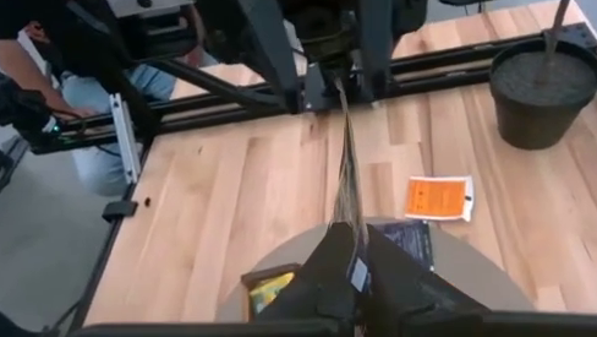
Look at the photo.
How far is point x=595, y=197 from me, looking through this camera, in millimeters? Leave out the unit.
444
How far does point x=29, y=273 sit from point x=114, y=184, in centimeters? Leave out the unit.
99.7
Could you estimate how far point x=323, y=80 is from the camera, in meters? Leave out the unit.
0.665
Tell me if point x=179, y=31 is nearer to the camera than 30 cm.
yes
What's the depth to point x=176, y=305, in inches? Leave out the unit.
20.4
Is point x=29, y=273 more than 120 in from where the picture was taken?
no
